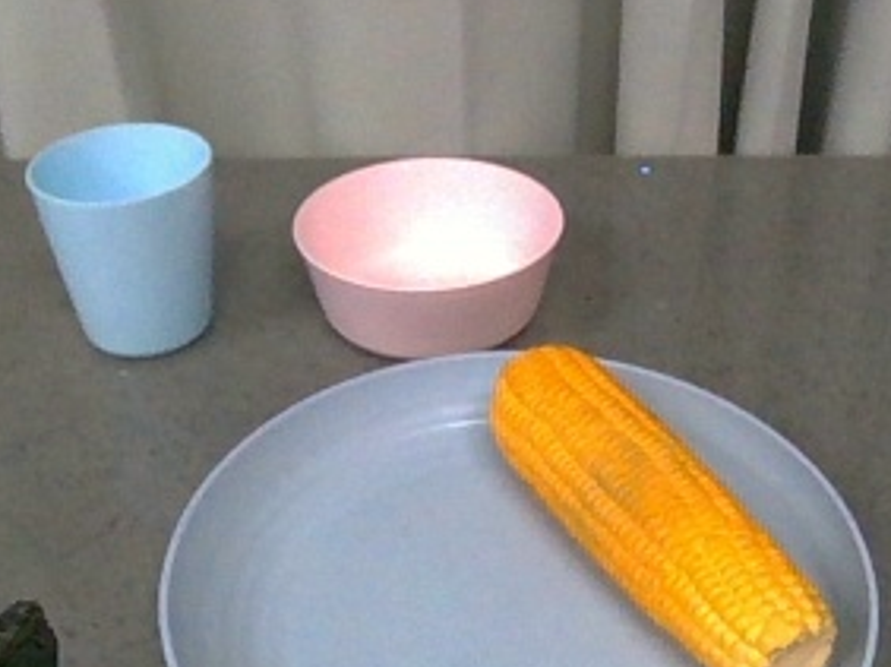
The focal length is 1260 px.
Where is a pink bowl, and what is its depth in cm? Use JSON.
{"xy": [428, 248], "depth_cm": 61.8}
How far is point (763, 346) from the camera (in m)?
0.561
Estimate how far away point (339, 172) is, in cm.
72.5
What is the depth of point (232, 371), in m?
0.553
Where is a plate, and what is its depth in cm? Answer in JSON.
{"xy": [399, 652], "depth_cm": 40.5}
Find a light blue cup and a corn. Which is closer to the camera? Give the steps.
Light blue cup: pixel (127, 238), depth ≈ 51.6 cm
Corn: pixel (617, 478), depth ≈ 40.8 cm
Comparison: 40.8 < 51.6
Closer to the camera: corn
